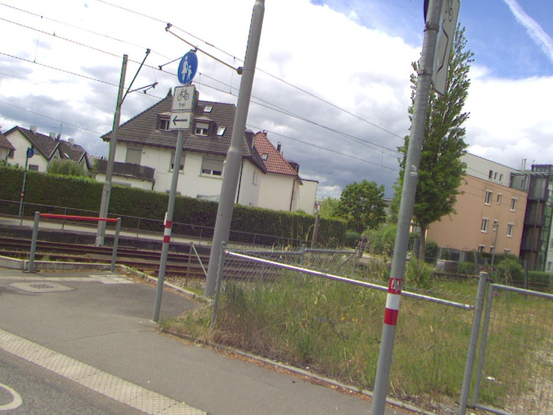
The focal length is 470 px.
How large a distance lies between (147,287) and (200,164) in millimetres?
29485

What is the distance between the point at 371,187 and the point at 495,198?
19.4 m

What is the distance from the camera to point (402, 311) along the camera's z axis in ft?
23.8

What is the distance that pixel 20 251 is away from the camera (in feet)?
46.6

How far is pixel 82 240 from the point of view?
729 inches

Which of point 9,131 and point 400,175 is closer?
point 400,175

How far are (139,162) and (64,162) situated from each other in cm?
3121

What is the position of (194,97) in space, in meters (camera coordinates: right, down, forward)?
(-1.04, -1.32, 5.96)

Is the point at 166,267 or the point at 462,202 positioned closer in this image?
the point at 166,267

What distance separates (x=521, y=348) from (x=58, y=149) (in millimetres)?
69112

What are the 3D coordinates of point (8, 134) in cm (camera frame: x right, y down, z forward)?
(-3690, -966, 6481)

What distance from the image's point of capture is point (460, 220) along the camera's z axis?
1810 inches

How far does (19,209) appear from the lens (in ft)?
67.3

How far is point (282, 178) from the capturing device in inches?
2051

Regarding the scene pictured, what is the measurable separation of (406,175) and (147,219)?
2414cm

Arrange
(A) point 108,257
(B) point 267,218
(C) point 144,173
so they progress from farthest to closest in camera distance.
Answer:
(C) point 144,173, (B) point 267,218, (A) point 108,257

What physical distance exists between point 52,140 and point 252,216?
5608 centimetres

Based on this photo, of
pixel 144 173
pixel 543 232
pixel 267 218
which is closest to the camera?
pixel 267 218

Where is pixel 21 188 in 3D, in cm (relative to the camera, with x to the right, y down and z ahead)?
(-1108, -82, 2042)

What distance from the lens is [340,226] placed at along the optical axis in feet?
104

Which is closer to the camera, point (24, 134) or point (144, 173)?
point (144, 173)

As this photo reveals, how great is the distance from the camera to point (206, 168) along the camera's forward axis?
37.4 meters

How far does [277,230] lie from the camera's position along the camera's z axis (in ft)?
94.1
